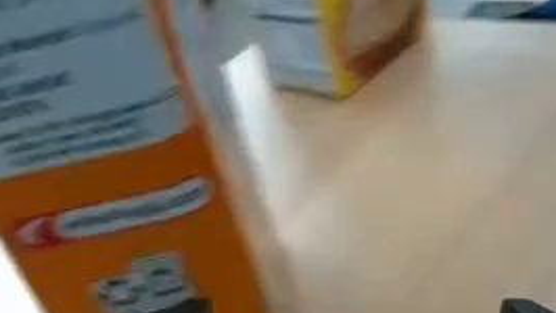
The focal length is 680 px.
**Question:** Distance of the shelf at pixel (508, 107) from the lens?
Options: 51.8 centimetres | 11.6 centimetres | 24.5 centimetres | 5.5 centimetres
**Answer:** 24.5 centimetres

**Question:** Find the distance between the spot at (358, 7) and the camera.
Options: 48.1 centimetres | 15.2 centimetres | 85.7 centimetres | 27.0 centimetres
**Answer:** 27.0 centimetres

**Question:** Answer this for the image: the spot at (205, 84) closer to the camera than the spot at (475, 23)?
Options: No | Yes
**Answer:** Yes

